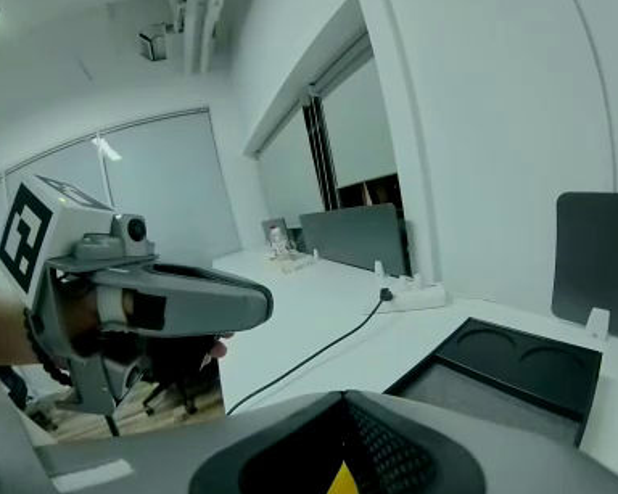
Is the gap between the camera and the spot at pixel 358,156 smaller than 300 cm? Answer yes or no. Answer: yes
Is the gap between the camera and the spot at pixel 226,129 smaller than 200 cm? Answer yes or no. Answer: no
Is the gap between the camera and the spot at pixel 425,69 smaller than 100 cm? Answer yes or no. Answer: yes
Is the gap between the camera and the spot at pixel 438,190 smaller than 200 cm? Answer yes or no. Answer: yes
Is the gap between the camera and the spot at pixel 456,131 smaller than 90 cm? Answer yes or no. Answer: yes
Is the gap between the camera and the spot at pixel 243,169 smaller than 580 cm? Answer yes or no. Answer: yes
